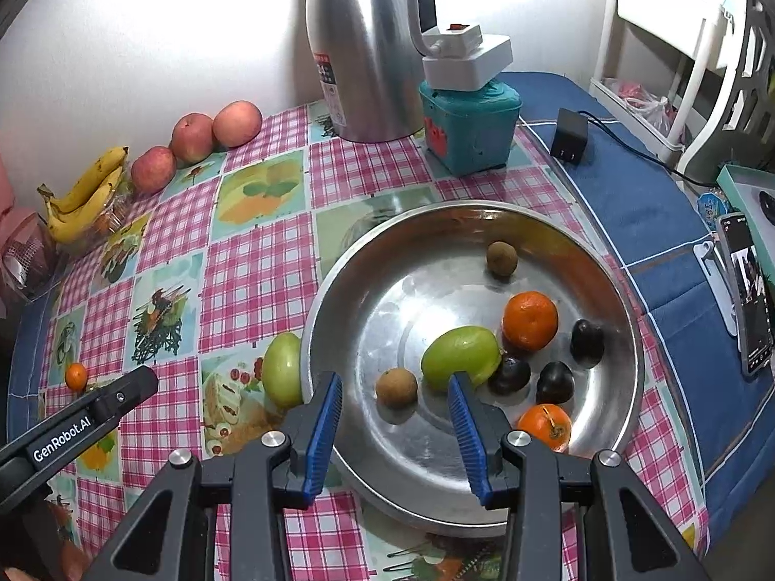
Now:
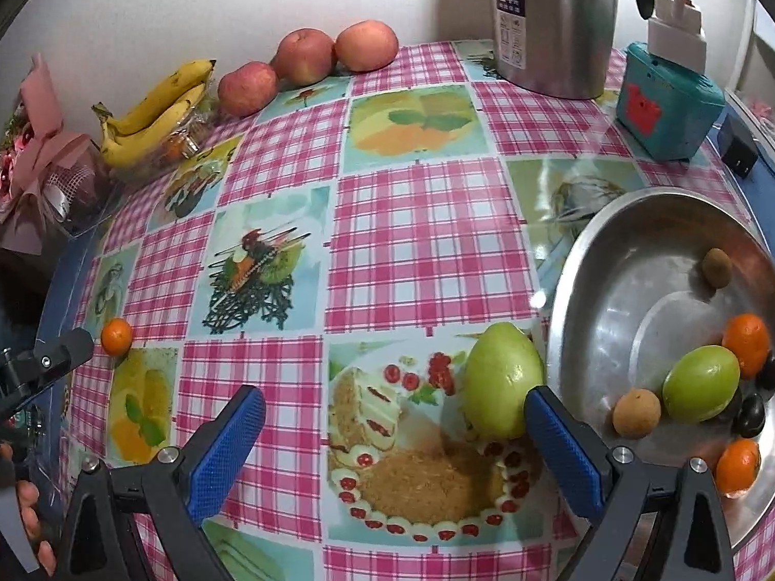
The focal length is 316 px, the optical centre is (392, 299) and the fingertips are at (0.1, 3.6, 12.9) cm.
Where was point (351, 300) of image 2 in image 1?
[212, 330]
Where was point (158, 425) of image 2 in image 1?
[110, 436]
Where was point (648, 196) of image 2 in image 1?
[408, 217]
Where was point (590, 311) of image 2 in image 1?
[357, 314]
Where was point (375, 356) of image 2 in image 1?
[225, 364]
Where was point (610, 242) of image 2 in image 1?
[371, 261]
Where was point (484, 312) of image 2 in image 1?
[286, 327]
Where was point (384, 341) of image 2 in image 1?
[229, 354]
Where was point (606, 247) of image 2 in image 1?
[365, 265]
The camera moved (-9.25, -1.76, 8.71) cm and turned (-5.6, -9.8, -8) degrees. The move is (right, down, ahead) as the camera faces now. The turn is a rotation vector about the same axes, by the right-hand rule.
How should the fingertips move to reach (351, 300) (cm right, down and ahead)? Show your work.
Same point in image 1: (212, 330)
Lens distortion: too large to triangulate
Estimated depth ~ 18.7 cm
Right of the camera = (x - centre x) * depth / focal length = (351 - 392) * 18.7 / 316 = -2.4 cm
Down from the camera = (y - centre y) * depth / focal length = (300 - 299) * 18.7 / 316 = 0.1 cm
Offset = (right, down, depth) - fingertips = (-2.4, 0.1, 18.7) - (0.1, 3.6, 12.9) = (-2.5, -3.5, 5.8) cm
Would the fingertips close on that exact spot? no
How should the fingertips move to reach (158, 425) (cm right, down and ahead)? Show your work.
Same point in image 1: (110, 436)
Lens distortion: too large to triangulate
Estimated depth ~ 18.2 cm
Right of the camera ~ -18.4 cm
Down from the camera ~ 9.9 cm
Offset = (right, down, depth) - fingertips = (-18.4, 9.9, 18.2) - (0.1, 3.6, 12.9) = (-18.5, 6.3, 5.3) cm
Would the fingertips close on that exact spot? no
